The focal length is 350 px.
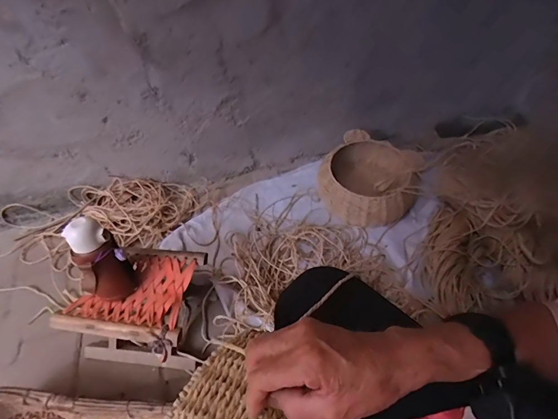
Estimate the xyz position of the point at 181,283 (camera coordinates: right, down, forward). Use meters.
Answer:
(-0.228, 0.172, 0.808)

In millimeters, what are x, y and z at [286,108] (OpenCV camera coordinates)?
(25, -339, 1169)

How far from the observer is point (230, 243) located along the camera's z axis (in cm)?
109.2

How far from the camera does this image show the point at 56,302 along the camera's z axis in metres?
0.980

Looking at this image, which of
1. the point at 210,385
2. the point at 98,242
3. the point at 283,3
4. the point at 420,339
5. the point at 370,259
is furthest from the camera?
the point at 370,259

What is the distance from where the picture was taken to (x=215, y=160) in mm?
1247

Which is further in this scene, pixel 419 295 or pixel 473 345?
pixel 419 295

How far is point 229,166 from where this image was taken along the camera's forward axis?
1286 mm

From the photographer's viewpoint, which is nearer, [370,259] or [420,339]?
[420,339]

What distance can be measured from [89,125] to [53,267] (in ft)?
1.453

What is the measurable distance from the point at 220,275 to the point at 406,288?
528 millimetres

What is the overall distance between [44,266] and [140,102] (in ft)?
1.897

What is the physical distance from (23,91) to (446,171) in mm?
1163

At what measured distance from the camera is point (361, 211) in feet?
3.531

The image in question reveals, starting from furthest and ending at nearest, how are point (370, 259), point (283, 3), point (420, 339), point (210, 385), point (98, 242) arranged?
1. point (370, 259)
2. point (283, 3)
3. point (98, 242)
4. point (210, 385)
5. point (420, 339)

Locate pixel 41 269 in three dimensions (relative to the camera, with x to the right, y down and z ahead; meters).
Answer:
(-0.719, 0.183, 1.050)

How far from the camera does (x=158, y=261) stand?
844 mm

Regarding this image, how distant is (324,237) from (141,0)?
77.6 centimetres

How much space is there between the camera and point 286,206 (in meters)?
1.157

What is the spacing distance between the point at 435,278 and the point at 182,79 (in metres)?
0.858

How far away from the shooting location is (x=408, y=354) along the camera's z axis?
267mm

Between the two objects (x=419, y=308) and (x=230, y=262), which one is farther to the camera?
(x=230, y=262)

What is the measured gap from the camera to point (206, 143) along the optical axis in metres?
1.174
